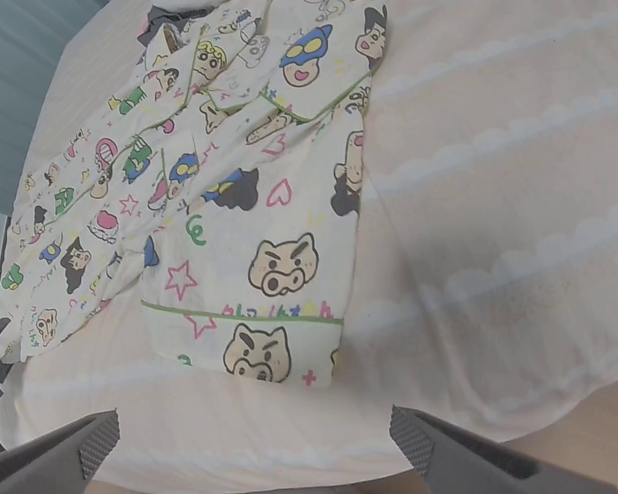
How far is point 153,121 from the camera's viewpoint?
0.283 m

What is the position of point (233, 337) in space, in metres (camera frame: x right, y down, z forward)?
(-0.049, 0.060, 0.183)

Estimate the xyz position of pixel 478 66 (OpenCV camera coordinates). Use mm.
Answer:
(134, -136, 195)

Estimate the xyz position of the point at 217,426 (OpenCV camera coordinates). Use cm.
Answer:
(-5.9, 12.4, 17.3)

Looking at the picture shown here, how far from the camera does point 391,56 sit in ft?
0.739

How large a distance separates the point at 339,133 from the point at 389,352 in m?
0.147

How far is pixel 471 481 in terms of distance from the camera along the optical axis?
53 millimetres

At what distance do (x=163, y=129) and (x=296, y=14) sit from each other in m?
0.188

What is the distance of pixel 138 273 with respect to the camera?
219mm

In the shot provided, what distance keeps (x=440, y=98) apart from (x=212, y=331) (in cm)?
23.2

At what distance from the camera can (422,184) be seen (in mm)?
182

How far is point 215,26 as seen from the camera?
1.024ft

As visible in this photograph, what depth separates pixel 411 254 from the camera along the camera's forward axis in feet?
0.557

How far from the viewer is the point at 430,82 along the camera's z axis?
205 mm

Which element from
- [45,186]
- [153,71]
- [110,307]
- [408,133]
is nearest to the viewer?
[408,133]

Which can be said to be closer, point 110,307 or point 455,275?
point 455,275

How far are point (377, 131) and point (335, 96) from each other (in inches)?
1.81

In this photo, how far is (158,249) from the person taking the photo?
0.636ft

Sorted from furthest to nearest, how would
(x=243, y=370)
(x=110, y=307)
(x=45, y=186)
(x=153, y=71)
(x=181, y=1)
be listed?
(x=45, y=186)
(x=181, y=1)
(x=153, y=71)
(x=110, y=307)
(x=243, y=370)

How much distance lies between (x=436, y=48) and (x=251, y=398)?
29.9 centimetres

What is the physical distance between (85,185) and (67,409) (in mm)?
285

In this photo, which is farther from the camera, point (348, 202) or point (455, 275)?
point (348, 202)

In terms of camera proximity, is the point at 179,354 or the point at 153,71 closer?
the point at 179,354
